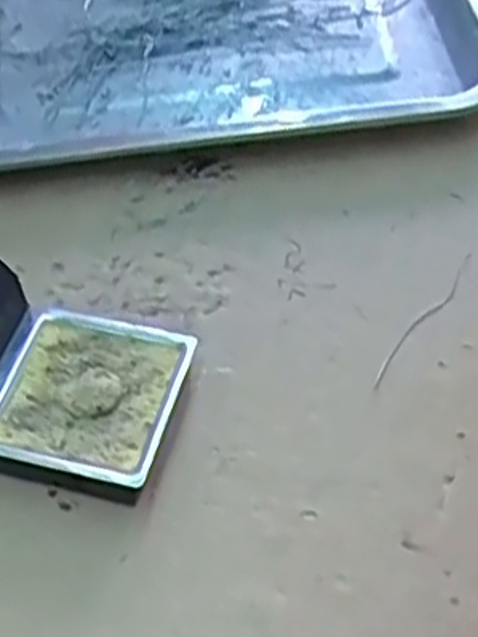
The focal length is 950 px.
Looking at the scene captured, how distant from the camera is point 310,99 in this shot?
48.8 cm

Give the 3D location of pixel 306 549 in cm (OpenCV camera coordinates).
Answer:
(2.4, 8.2, 33.1)

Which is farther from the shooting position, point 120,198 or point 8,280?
point 120,198

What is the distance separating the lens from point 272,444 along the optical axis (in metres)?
0.360

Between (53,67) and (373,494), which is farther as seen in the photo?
(53,67)

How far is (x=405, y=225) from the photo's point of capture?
0.428 m

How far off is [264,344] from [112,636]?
134 millimetres

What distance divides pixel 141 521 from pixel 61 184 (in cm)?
18.7

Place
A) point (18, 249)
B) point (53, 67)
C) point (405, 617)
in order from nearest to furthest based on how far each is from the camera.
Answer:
point (405, 617) → point (18, 249) → point (53, 67)

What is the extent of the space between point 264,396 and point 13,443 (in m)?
0.099

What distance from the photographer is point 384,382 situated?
37.7cm

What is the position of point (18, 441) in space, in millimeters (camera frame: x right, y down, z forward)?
(-82, 46, 346)

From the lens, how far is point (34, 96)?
49.1 centimetres

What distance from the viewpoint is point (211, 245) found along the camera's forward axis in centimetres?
42.9

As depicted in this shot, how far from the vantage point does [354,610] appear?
0.317 meters

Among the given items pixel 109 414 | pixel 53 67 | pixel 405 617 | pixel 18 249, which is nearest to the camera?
pixel 405 617

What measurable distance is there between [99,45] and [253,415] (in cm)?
24.2

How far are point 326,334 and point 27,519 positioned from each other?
5.59 inches

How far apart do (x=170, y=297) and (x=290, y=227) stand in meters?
0.066

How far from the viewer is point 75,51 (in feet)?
1.655

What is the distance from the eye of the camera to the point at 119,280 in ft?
1.368

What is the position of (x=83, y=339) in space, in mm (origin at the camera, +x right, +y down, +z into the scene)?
(-62, 8, 376)
